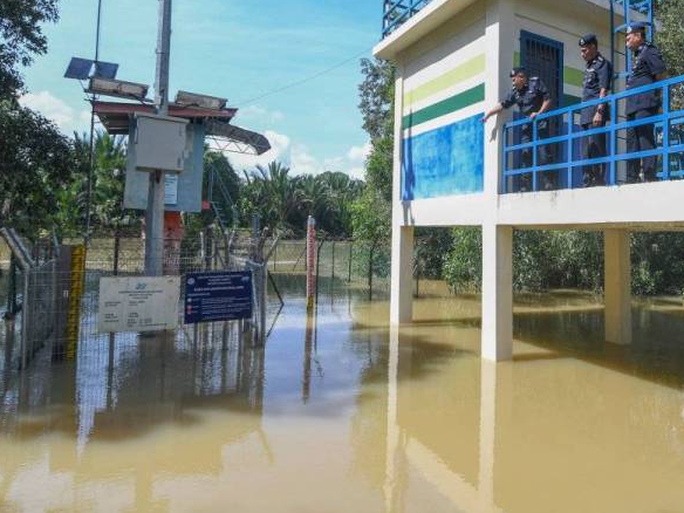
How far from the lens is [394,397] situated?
6.90m

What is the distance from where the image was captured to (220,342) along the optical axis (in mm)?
9701

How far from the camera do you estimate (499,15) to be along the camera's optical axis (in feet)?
28.2

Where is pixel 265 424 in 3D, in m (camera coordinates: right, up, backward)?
(-0.83, -1.83, -5.85)

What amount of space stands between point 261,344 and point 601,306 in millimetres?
11278

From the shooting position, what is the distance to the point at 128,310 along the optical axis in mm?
7596

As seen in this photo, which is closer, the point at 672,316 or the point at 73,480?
the point at 73,480

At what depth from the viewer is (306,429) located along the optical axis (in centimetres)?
572

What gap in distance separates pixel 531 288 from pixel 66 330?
15306 mm

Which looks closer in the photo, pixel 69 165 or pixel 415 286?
pixel 69 165

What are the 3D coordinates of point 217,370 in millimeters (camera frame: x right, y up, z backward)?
(-1838, -1683, -7934)

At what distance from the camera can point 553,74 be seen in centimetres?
934

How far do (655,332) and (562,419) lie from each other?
7.27 metres

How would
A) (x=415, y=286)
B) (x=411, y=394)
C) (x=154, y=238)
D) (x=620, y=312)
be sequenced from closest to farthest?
(x=411, y=394)
(x=154, y=238)
(x=620, y=312)
(x=415, y=286)

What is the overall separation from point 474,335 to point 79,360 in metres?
7.40

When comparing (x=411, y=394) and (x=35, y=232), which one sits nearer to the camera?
(x=411, y=394)

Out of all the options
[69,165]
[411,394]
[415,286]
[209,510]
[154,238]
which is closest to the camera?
[209,510]

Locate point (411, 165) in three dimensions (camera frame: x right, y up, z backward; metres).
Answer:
(1.48, 1.93, -11.48)

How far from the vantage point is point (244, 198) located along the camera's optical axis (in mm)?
37059

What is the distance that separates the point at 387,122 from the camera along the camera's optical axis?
24.8 meters

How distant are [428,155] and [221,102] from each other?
5.27 meters

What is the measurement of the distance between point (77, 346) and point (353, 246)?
51.1ft

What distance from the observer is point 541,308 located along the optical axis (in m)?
15.4
